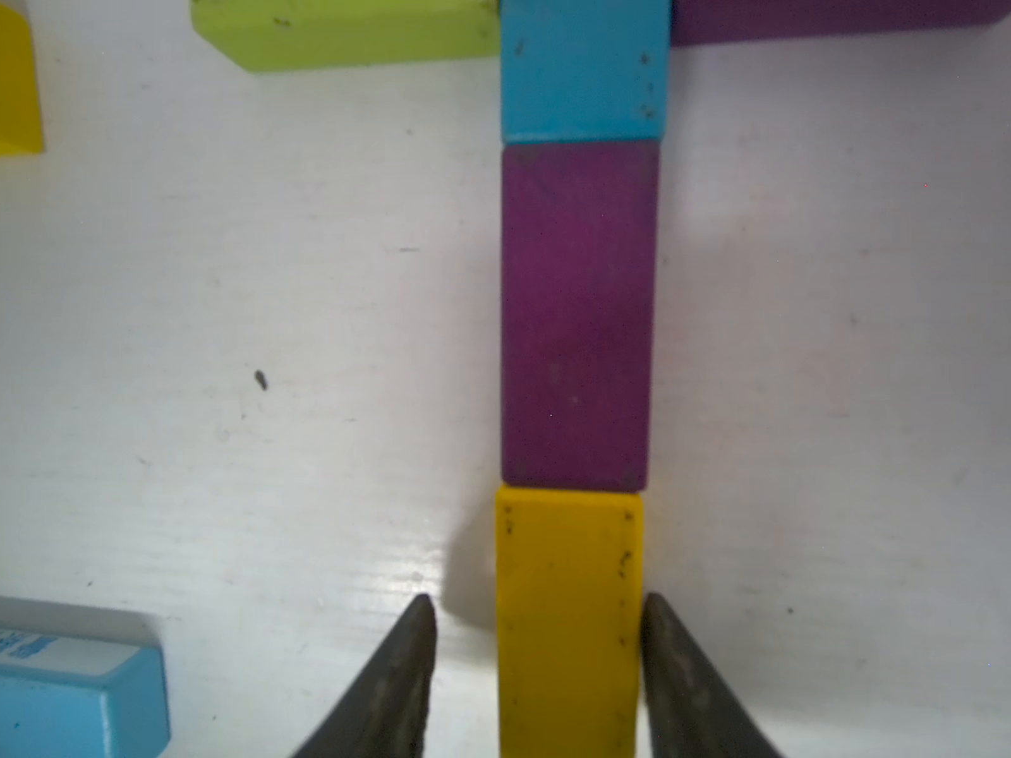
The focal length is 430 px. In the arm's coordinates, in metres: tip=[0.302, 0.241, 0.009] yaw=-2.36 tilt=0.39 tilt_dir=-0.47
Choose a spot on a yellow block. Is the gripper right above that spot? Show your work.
Yellow block: pixel (570, 543)
Where the gripper would land: (531, 618)
Gap right in the picture ≈ 0.008 m
Gap up in the picture ≈ 0.021 m
Picture right, in the arm's axes = (cos(yaw), sin(yaw)) = (cos(-2.36), sin(-2.36)) = (-0.710, -0.704)
Picture up, in the arm's axes = (-sin(yaw), cos(yaw)) = (0.704, -0.710)
Move = gap right · picture right + gap up · picture up = 0.008 · (-0.710, -0.704) + 0.021 · (0.704, -0.710) = (0.009, -0.021) m
Goal = tip + move = (0.302, 0.241) + (0.009, -0.021) = (0.311, 0.220) m
Length of the move = √(0.009² + (-0.021)²) = 0.023 m
Lined up (within 0.02 m)? 0.023 ≥ 0.02, so no
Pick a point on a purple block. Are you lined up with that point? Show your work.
Purple block: pixel (579, 191)
Where the gripper would land: (531, 618)
Gap right in the picture ≈ 0.010 m
Gap up in the picture ≈ 0.083 m
Picture right, in the arm's axes = (cos(yaw), sin(yaw)) = (cos(-2.36), sin(-2.36)) = (-0.710, -0.704)
Picture up, in the arm's axes = (-sin(yaw), cos(yaw)) = (0.704, -0.710)
Move = gap right · picture right + gap up · picture up = 0.010 · (-0.710, -0.704) + 0.083 · (0.704, -0.710) = (0.051, -0.066) m
Goal = tip + move = (0.302, 0.241) + (0.051, -0.066) = (0.353, 0.175) m
Length of the move = √(0.051² + (-0.066)²) = 0.083 m
Lined up (within 0.02 m)? 0.083 ≥ 0.02, so no
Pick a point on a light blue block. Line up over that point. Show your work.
Light blue block: pixel (583, 51)
Where the gripper would land: (531, 618)
Gap right in the picture ≈ 0.010 m
Gap up in the picture ≈ 0.105 m
Picture right, in the arm's axes = (cos(yaw), sin(yaw)) = (cos(-2.36), sin(-2.36)) = (-0.710, -0.704)
Picture up, in the arm's axes = (-sin(yaw), cos(yaw)) = (0.704, -0.710)
Move = gap right · picture right + gap up · picture up = 0.010 · (-0.710, -0.704) + 0.105 · (0.704, -0.710) = (0.067, -0.082) m
Goal = tip + move = (0.302, 0.241) + (0.067, -0.082) = (0.369, 0.159) m
Length of the move = √(0.067² + (-0.082)²) = 0.106 m
Lined up to begin with (within 0.02 m)? 0.106 ≥ 0.02, so no
